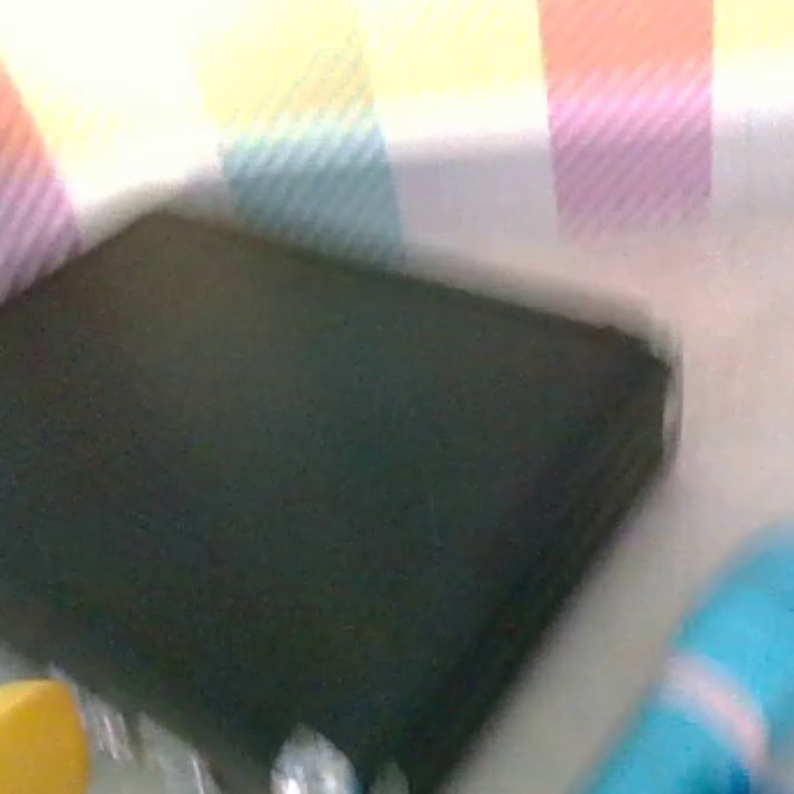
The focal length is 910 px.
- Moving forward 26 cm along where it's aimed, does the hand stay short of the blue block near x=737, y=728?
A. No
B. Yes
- A
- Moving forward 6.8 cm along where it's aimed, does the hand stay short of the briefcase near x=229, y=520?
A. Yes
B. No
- A
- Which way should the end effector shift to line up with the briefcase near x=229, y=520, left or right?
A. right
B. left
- B
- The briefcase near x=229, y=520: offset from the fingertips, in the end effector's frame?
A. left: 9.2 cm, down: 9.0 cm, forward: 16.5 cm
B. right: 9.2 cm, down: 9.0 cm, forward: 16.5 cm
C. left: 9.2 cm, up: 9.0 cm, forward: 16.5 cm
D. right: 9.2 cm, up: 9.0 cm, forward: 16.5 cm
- A
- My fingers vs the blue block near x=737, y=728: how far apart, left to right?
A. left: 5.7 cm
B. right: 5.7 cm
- B
